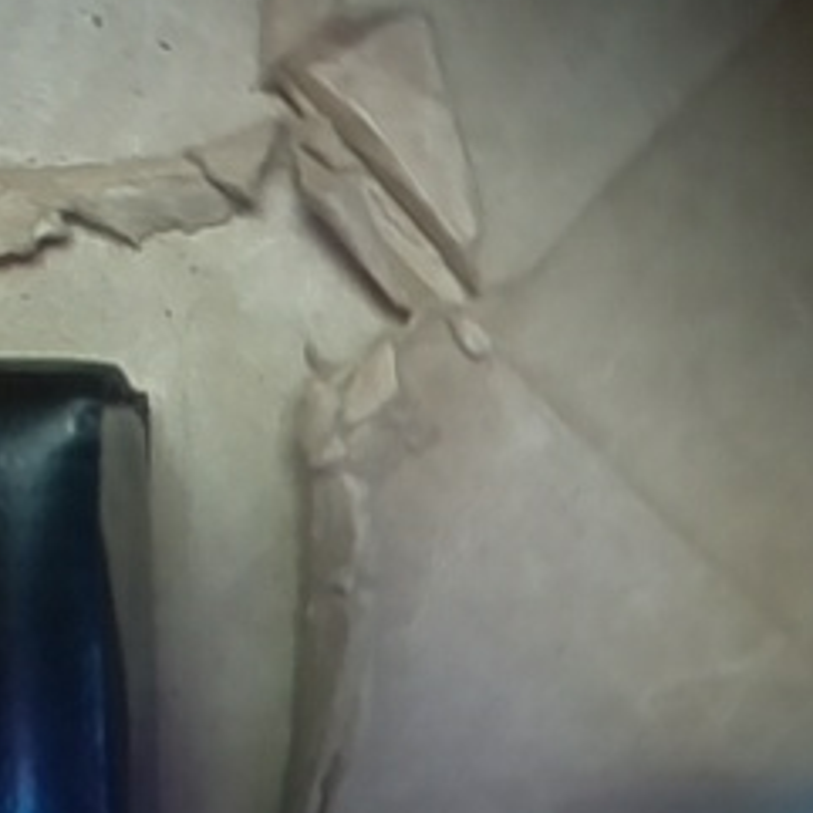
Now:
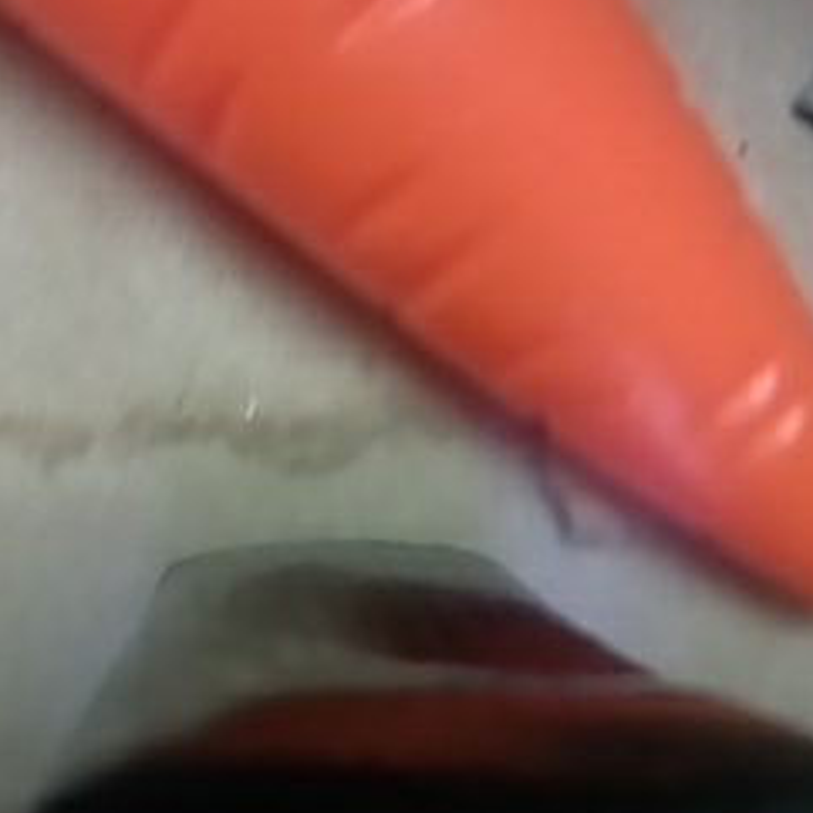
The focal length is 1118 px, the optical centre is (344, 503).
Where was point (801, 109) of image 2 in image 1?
out of view
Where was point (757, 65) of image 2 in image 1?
out of view
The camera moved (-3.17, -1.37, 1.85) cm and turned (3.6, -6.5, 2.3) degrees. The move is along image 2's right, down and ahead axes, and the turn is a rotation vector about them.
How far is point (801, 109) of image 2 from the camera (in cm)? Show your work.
Same point in image 1: out of view, so can't triangulate
Depth by eye: about 6.7 cm
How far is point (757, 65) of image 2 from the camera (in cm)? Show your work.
Same point in image 1: out of view, so can't triangulate
Depth by eye: about 6.7 cm
